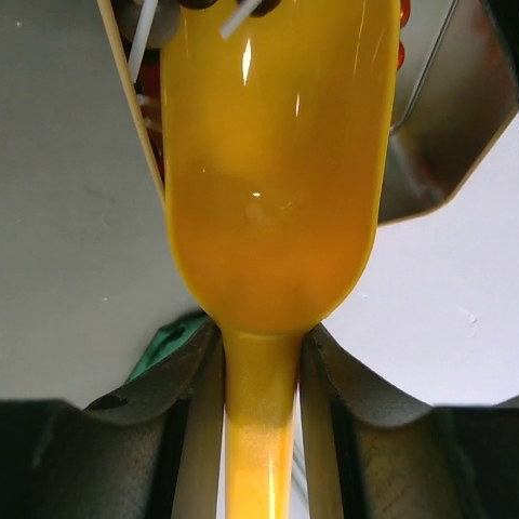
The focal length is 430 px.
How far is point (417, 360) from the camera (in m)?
0.577
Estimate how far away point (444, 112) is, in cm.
16.9
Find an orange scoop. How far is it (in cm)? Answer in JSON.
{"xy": [275, 162], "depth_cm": 10.7}
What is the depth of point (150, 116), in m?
0.107
